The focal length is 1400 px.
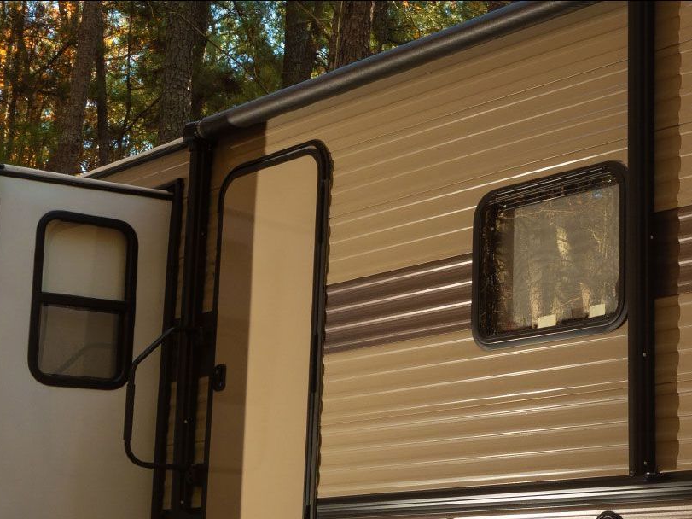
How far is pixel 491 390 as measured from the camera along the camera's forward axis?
4.05 m

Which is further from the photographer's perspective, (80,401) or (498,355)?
(80,401)

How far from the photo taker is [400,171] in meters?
4.59

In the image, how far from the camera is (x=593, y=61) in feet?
13.0

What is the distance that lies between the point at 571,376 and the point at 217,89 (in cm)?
1439

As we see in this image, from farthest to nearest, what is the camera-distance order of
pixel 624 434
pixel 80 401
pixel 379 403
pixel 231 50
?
pixel 231 50
pixel 80 401
pixel 379 403
pixel 624 434

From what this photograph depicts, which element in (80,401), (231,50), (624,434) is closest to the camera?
(624,434)

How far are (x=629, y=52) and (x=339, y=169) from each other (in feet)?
4.34

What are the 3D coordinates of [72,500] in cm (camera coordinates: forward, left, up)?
(538, 106, -93)

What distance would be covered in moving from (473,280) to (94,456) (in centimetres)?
200

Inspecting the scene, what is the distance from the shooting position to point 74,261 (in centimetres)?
560

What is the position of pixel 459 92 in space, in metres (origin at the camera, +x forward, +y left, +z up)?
(4.40, -0.35, 0.52)

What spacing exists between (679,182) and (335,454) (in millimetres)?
1511

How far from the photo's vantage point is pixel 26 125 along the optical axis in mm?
17167

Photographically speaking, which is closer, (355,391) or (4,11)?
(355,391)

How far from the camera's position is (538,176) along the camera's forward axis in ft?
13.3

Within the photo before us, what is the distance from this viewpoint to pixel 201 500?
527 centimetres

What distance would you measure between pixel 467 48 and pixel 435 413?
1.13 metres

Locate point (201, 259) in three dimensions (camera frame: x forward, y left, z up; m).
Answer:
(5.53, 0.57, 0.00)

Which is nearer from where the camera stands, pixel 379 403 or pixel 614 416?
pixel 614 416

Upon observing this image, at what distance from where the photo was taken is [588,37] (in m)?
3.97

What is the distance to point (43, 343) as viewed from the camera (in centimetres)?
548

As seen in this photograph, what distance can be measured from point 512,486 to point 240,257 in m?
1.72
